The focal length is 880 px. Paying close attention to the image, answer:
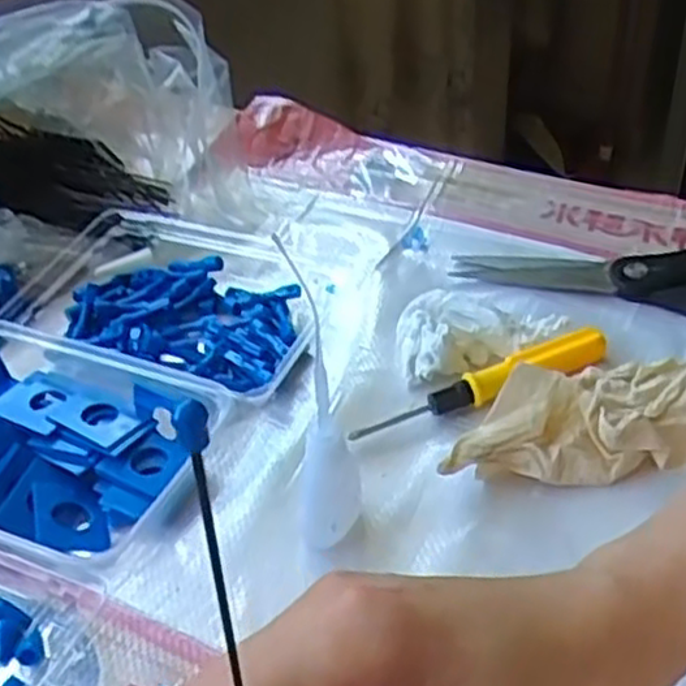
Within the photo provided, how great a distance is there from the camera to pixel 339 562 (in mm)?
388

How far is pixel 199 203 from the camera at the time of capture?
1.898 feet

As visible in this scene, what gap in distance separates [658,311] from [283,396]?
217mm

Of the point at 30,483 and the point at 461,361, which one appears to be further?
the point at 461,361

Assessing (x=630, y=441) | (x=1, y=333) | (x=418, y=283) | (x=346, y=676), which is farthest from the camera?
(x=418, y=283)

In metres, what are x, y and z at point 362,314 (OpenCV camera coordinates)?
(0.012, -0.017, 0.519)

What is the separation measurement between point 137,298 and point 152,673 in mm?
241

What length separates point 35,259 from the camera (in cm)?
56.7

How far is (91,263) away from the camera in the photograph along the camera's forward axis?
0.564 m

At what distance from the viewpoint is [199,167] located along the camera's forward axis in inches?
23.80

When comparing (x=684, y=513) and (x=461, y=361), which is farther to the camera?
(x=461, y=361)

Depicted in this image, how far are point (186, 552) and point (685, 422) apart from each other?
0.240 meters

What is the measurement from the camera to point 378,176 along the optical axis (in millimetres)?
630

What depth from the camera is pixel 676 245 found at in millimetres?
553

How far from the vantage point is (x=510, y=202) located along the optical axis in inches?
23.59

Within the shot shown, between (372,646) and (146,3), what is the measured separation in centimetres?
54.7

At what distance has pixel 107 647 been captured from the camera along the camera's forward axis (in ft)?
1.197

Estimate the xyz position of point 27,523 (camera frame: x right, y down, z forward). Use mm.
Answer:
(-143, 82, 403)

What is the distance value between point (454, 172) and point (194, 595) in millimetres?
367

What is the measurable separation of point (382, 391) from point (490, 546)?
4.25 inches

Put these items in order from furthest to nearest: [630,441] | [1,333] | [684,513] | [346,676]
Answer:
[1,333]
[630,441]
[684,513]
[346,676]

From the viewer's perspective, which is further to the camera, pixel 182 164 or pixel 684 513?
pixel 182 164

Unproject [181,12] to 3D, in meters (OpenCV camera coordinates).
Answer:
(-0.111, -0.229, 0.633)
